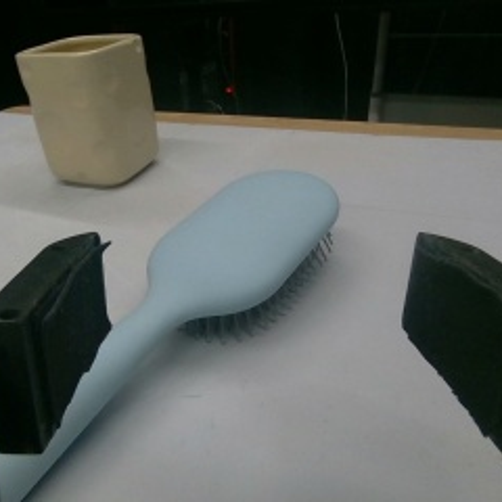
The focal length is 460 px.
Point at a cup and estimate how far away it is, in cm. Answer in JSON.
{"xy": [88, 103], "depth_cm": 33.5}
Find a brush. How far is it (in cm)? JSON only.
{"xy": [237, 245], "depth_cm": 21.3}
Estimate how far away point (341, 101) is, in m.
1.563
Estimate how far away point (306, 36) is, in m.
1.524
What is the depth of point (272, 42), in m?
1.615
